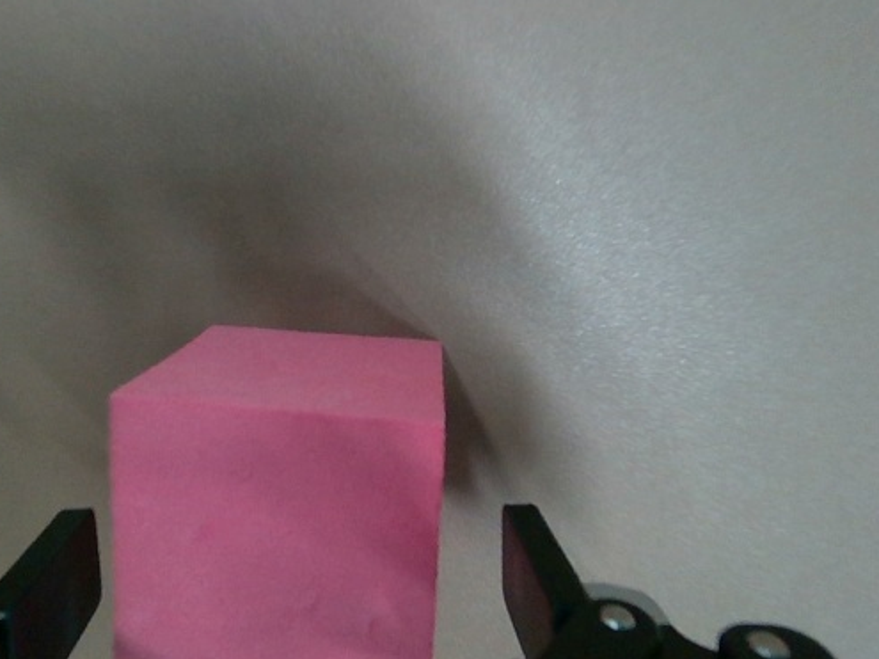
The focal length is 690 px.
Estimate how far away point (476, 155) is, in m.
0.161
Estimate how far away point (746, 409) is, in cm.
16.1
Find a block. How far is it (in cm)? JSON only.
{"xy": [277, 457], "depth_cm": 11.2}
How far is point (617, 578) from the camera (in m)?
0.170
